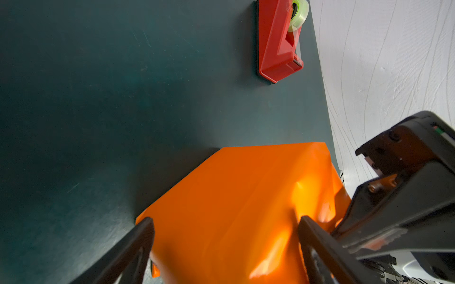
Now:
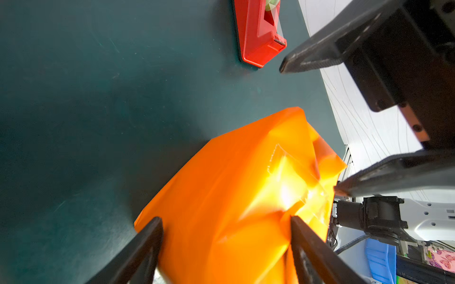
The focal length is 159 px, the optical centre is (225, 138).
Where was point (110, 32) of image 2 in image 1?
[145, 26]
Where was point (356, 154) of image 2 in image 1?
[349, 180]
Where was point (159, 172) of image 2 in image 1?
[170, 169]
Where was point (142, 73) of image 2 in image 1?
[168, 70]
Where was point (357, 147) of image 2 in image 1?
[351, 174]
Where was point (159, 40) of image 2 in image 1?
[188, 41]
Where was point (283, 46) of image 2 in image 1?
[299, 67]
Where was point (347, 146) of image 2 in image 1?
[341, 171]
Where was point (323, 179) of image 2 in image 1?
moved
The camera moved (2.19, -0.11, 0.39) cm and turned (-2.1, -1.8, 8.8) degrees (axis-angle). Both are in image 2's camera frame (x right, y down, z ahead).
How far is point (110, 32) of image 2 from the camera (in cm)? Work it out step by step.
In image 1: (145, 26)
Lens distortion: small, but non-square pixels can throw off triangulation
Estimated depth ≈ 16.0 cm
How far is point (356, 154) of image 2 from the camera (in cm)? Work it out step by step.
In image 1: (349, 180)
Lens distortion: small
With the camera's turn undone = (349, 180) rotated by (2.1, 1.8, -8.8) degrees = (361, 155)
Parallax in x = 361 − 356 = 5 px, too small to triangulate
Estimated depth ≈ 63.1 cm
